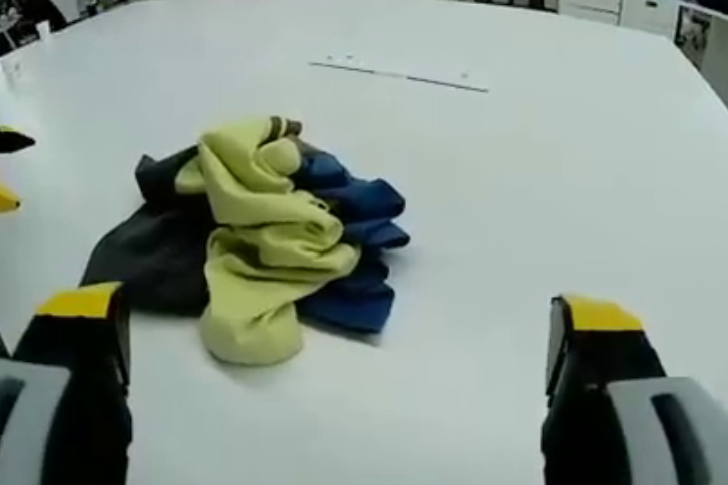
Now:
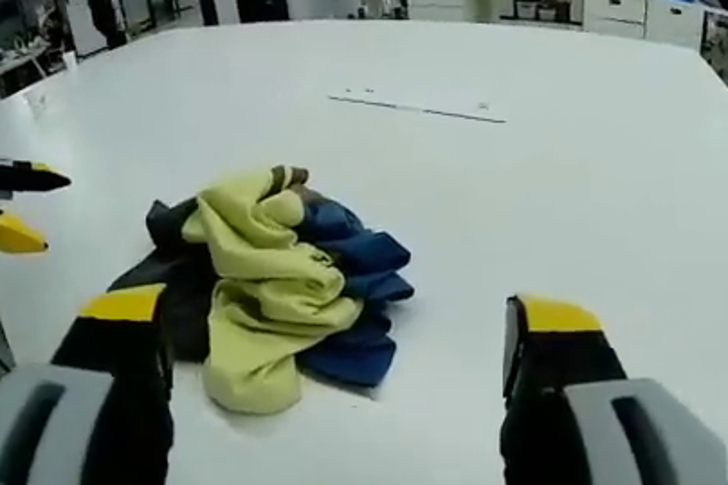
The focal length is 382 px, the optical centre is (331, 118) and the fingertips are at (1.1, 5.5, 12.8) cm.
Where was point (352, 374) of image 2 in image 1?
[353, 320]
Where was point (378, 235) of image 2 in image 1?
[375, 182]
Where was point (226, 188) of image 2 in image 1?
[226, 132]
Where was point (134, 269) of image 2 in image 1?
[121, 226]
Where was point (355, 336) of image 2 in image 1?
[355, 282]
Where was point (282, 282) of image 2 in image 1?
[283, 226]
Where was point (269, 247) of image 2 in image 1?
[269, 193]
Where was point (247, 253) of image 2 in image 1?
[249, 197]
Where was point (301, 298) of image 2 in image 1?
[302, 242]
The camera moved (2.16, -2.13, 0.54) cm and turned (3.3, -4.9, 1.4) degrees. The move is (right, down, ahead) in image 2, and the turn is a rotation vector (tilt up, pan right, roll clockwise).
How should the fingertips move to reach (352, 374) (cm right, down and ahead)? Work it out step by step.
In image 1: (353, 320)
Lens distortion: significant, but it mostly cancels in the depth
Corrected for the turn = (353, 320) rotated by (-3.3, 4.9, -1.4) degrees = (393, 350)
Disparity in x = 393 - 352 = 41 px
Pixels from centre = 393 - 331 = 62 px
Depth = (focal length * move right - pixels from centre * move ahead) / disparity = (382 * 2.16 - 62 * 0.54) / 41 = (825.12 - 33.48) / 41 = 791.64 / 41 = 19.3 cm
Right of the camera ~ 1.2 cm
Down from the camera ~ 15.4 cm
Offset = (right, down, depth) - fingertips = (1.2, 15.4, 19.3) - (1.1, 5.5, 12.8) = (0.1, 9.9, 6.5) cm
Between the fingers? no
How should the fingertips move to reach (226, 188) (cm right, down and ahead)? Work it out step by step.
In image 1: (226, 132)
Lens distortion: small
Corrected for the turn = (226, 132) rotated by (-3.3, 4.9, -1.4) degrees = (261, 156)
Disparity in x = 261 - 226 = 35 px
Pixels from centre = 261 - 331 = -70 px
Depth = (focal length * move right - pixels from centre * move ahead) / disparity = (382 * 2.16 - (-70) * 0.54) / 35 = (825.12 - (-37.8)) / 35 = 862.92 / 35 = 24.7 cm
Right of the camera ~ -7.1 cm
Down from the camera ~ 4.7 cm
Offset = (right, down, depth) - fingertips = (-7.1, 4.7, 24.7) - (1.1, 5.5, 12.8) = (-8.2, -0.8, 11.9) cm
Between the fingers? no
